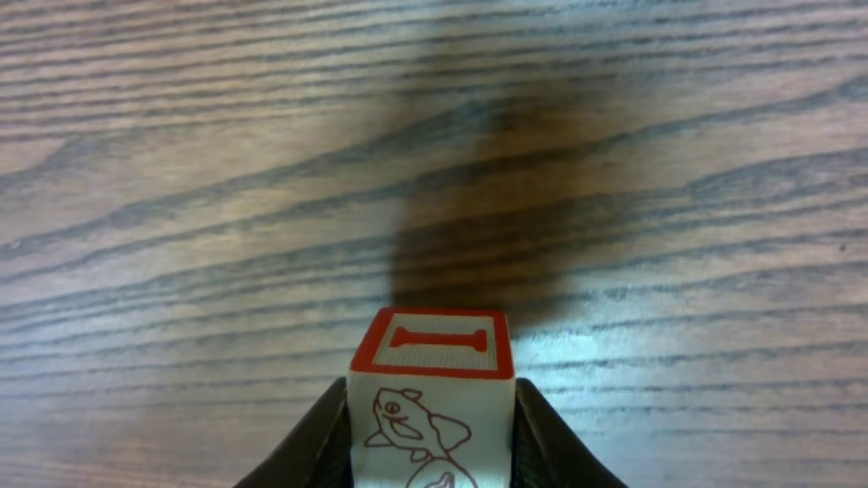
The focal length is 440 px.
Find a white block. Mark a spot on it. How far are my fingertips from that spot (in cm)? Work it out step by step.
Where the fingertips would meet: pixel (429, 404), depth ≈ 9.5 cm
White block: pixel (431, 374), depth ≈ 7.8 cm
Forward = object depth - fingertip depth = 7.8 - 9.5 = -1.7 cm
Right of the fingertips ≈ 0.1 cm
Down from the fingertips ≈ -1.1 cm
Total distance = √(forward² + right² + down²) = √((-1.7)² + 0.1² + (-1.1)²) = 2.0 cm
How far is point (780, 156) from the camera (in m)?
0.085
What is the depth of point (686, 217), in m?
0.093
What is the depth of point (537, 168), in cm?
9.5
